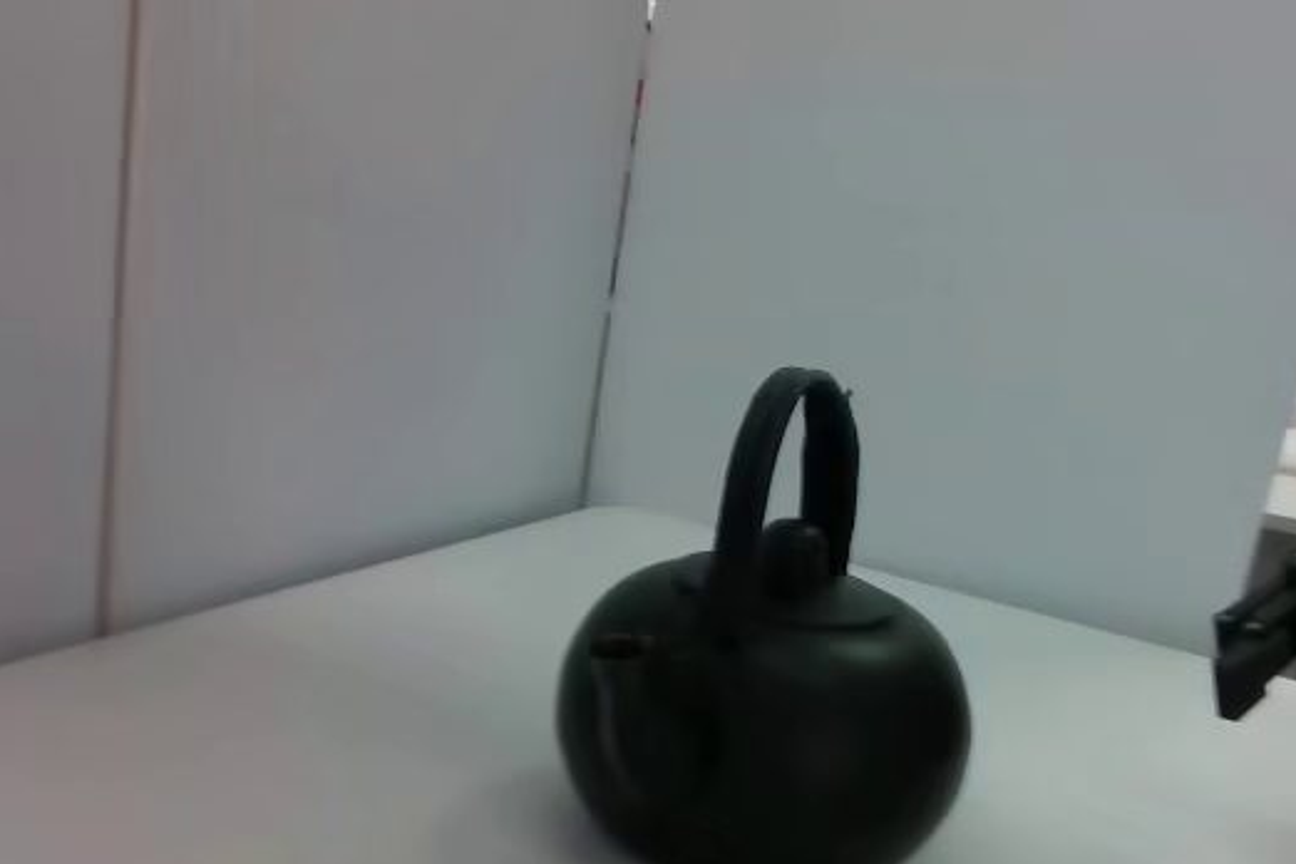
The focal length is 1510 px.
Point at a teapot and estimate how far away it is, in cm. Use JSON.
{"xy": [763, 713], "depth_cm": 43.1}
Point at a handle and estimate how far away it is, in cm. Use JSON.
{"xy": [830, 495], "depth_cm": 49.9}
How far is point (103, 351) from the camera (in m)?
0.556
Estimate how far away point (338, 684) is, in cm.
58.4
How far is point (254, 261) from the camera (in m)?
0.617
